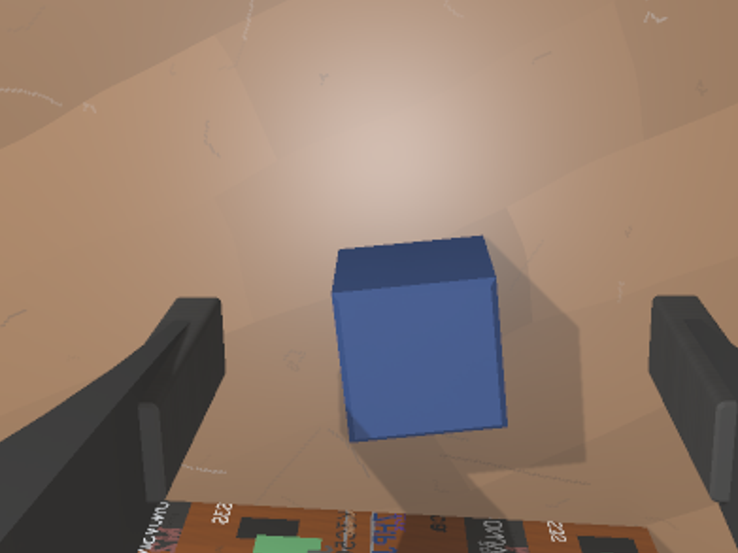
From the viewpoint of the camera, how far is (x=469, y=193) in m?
0.201

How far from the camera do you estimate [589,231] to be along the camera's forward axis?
203 mm

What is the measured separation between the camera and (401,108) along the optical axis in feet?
0.643

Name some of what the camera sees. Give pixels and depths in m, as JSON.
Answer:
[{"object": "cube", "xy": [419, 338], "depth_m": 0.180}]

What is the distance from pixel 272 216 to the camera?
0.667ft

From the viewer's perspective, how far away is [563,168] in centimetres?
19.9

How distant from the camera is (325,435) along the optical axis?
0.218 meters

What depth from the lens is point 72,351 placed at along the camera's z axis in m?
0.213

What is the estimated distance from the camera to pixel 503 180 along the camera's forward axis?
20.0 centimetres
